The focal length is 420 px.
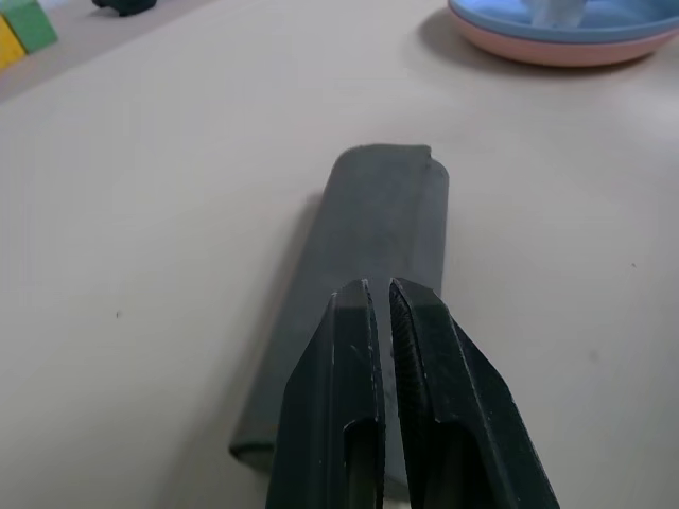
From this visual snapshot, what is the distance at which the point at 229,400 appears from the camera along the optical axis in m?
0.162

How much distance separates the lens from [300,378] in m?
0.066

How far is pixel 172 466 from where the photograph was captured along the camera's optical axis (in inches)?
5.78

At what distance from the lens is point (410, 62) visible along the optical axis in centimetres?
33.4

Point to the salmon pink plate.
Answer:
[551, 48]

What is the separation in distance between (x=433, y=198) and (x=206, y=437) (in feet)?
0.431

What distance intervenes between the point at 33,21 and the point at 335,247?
488 mm

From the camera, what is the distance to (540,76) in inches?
11.73

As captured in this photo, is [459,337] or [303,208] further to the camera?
[303,208]

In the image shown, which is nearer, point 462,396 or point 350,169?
point 462,396

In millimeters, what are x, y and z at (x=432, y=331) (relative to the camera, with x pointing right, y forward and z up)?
(16, 72, -13)

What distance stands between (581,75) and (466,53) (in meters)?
0.088

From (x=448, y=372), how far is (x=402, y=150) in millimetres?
158

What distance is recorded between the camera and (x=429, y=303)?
79mm

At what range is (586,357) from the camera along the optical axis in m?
0.160

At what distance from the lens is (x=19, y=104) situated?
36.1cm

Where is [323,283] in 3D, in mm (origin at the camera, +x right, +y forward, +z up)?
(-6, 155, -10)

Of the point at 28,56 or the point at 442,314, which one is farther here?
the point at 28,56
